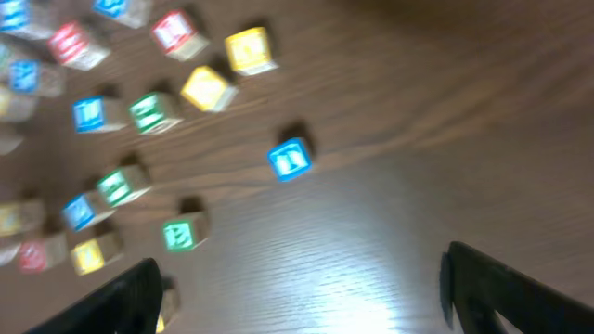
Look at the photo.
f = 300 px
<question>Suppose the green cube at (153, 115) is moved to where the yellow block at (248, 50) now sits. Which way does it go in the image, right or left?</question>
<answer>right</answer>
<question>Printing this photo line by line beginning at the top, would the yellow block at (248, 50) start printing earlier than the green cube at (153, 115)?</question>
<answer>yes</answer>
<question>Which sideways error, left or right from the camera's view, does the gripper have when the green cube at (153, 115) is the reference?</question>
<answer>right</answer>
